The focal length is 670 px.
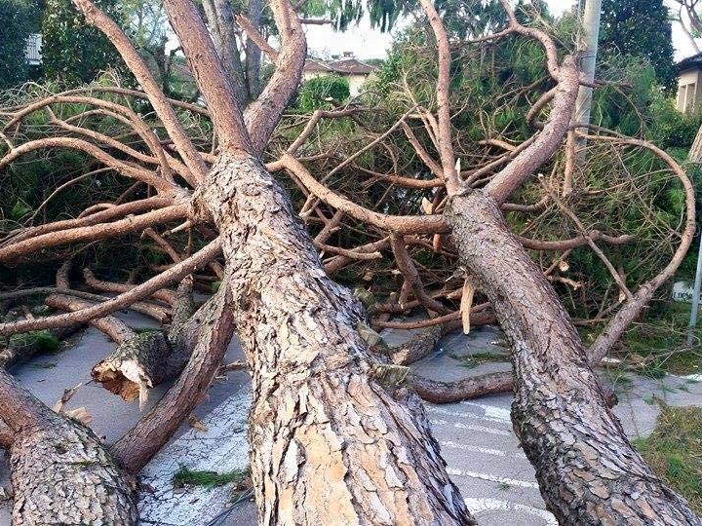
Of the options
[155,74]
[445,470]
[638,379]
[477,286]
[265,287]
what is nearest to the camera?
[445,470]

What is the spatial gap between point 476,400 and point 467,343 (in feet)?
3.69

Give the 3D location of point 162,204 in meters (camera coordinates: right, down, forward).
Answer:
(-1.30, -0.41, 4.57)

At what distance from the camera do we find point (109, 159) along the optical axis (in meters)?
4.65

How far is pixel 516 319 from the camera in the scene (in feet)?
10.1

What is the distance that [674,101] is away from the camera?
18313 mm

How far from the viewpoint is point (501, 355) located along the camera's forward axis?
5.16 metres

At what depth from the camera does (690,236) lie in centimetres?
472

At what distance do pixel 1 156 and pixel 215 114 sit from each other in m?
2.94

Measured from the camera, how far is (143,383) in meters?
3.68

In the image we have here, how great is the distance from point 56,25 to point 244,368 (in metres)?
7.72

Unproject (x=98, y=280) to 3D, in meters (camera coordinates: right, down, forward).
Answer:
(-2.37, 0.16, 6.24)

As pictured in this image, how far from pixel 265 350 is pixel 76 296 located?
392 cm

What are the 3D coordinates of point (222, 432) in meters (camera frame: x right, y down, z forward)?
(-0.74, 0.99, 3.86)

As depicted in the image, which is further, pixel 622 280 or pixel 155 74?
pixel 155 74

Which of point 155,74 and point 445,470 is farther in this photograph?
point 155,74

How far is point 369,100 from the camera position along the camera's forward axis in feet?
21.5

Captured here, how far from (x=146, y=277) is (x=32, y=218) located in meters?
1.33

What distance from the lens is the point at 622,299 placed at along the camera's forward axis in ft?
15.5

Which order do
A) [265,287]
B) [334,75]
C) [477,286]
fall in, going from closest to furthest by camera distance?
[265,287] → [477,286] → [334,75]

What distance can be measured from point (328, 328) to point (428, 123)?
12.7 ft

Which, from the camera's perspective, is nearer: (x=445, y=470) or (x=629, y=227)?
(x=445, y=470)

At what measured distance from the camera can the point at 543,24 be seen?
598cm
